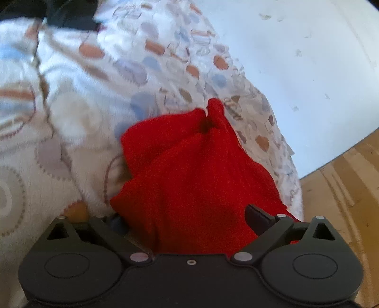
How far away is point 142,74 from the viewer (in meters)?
0.26

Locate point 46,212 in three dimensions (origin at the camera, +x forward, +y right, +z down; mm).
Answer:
(86, -99, 33)

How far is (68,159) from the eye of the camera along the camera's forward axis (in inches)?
4.95

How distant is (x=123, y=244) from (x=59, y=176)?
8.8cm

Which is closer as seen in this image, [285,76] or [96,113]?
[96,113]

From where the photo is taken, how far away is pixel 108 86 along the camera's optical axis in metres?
0.18

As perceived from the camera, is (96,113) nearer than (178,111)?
Yes

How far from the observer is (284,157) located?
2.213 feet

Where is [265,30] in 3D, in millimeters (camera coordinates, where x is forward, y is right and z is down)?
(1044, 594, -1078)

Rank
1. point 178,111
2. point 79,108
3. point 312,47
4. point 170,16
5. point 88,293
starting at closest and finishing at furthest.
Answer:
1. point 88,293
2. point 79,108
3. point 178,111
4. point 170,16
5. point 312,47

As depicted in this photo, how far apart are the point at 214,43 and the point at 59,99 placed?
1.829ft

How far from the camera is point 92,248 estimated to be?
0.06 meters

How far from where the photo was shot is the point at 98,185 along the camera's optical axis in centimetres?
13.4

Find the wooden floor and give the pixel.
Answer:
[343, 189]

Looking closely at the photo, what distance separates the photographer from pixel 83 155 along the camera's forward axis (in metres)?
0.14

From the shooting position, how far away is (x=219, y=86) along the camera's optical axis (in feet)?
1.66

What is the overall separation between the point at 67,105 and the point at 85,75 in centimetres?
4.6

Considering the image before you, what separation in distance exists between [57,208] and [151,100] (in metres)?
0.18
